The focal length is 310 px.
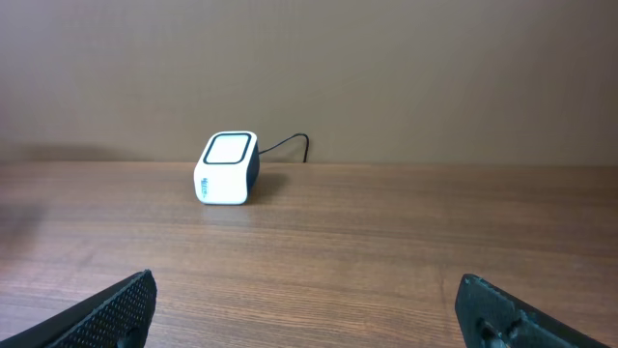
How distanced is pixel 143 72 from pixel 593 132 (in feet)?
2.72

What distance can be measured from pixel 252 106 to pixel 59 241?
379mm

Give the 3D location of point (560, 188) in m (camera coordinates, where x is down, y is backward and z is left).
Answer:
(0.024, -0.487, -0.400)

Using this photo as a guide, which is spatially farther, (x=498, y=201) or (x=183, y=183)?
(x=183, y=183)

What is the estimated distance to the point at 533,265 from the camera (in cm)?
34.4

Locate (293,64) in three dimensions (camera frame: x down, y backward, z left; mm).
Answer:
(-196, -564, 23)

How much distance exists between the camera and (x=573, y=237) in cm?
38.3

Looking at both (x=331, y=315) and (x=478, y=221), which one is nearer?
(x=331, y=315)

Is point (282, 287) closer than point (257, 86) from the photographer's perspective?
Yes

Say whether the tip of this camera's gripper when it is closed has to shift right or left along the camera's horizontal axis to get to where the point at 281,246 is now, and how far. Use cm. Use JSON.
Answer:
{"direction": "left", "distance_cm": 3.2}

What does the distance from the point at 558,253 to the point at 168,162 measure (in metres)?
0.70

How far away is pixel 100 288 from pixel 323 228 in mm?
278

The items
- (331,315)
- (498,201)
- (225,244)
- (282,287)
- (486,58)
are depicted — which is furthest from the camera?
(486,58)

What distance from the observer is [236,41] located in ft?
1.85

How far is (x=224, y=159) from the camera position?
50.6 cm

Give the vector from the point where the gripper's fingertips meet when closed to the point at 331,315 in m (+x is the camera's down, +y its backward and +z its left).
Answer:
(0.104, -0.210, -0.025)

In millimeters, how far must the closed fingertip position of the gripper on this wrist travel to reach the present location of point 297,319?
234

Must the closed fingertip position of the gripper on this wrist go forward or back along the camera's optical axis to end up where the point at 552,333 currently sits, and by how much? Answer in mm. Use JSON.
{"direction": "back", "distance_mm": 34}

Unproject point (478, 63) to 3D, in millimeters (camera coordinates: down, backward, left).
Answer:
(-179, -508, -282)

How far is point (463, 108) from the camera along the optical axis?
544mm

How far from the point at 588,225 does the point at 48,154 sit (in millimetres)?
1069

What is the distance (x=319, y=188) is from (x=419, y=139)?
0.21 meters

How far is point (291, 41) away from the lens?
1.792 ft

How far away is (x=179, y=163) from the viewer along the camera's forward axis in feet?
2.25

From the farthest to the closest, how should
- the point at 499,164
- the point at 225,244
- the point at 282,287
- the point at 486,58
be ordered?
the point at 499,164
the point at 486,58
the point at 225,244
the point at 282,287

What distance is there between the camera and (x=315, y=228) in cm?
43.6

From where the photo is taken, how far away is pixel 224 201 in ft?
1.66
